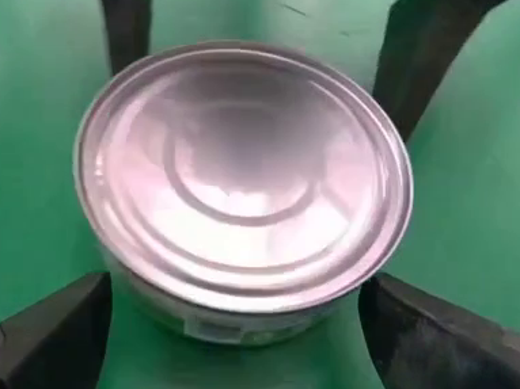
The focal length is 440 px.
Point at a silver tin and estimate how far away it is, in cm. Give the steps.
Position in the image: (243, 167)
Edges: (141, 60), (339, 297)
Apparent size = sqrt((339 - 141)^2 + (297 - 60)^2) = 309 px
Physical size: about 7.7 cm
Distance from the camera = focal length * physical size / apparent size = 440 * 7.7 / 309 = 11.0 cm
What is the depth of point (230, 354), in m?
0.119
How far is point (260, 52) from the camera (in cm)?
12.1
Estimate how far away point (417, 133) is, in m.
0.163
